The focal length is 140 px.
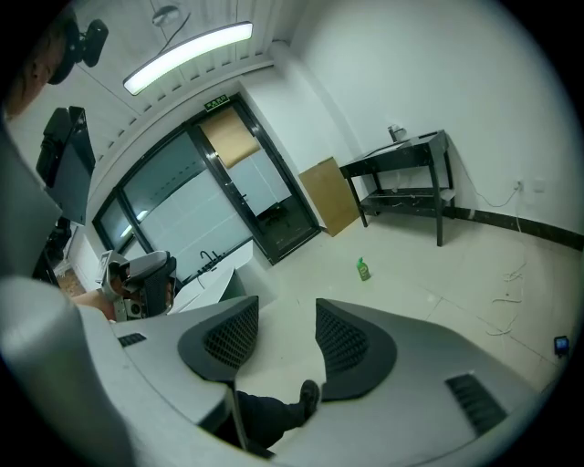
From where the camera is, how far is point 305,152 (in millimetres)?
1661

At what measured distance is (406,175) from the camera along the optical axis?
1.175 metres

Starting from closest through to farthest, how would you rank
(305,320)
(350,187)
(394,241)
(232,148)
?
(305,320)
(394,241)
(350,187)
(232,148)

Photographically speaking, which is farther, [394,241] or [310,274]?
[310,274]

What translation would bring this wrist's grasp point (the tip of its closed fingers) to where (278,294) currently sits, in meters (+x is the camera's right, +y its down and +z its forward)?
(-0.120, 0.665, 1.392)

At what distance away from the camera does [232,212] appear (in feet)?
6.210

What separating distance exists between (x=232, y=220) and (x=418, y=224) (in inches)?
91.89

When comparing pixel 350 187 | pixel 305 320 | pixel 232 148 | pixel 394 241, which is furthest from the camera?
pixel 232 148

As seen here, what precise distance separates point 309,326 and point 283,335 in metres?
0.248

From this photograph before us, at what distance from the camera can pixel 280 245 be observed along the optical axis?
2203 mm

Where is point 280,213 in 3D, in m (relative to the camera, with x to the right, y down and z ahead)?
(-0.142, -0.273, 2.091)

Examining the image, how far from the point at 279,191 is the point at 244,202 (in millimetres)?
552

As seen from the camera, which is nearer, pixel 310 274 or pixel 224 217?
pixel 310 274

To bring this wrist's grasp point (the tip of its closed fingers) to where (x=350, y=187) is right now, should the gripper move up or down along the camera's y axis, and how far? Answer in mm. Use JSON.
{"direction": "up", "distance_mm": 571}

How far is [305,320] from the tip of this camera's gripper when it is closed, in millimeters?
1164

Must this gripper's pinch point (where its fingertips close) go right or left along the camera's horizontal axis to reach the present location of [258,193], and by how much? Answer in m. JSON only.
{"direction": "left", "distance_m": 0.447}

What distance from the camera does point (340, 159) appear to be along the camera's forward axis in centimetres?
168.4

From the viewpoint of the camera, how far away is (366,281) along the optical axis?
104.3 centimetres

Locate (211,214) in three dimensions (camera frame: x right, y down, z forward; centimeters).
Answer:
(-112.9, -24.3, 181.9)

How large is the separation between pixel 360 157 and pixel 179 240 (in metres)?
2.656

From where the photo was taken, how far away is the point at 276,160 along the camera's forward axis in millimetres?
1900

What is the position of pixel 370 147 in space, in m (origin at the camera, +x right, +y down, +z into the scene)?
(0.972, -1.025, 1.380)

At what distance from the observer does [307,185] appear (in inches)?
67.75

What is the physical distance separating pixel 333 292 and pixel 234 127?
2.423 m

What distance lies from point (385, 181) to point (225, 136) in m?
2.251

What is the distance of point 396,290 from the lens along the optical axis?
812mm
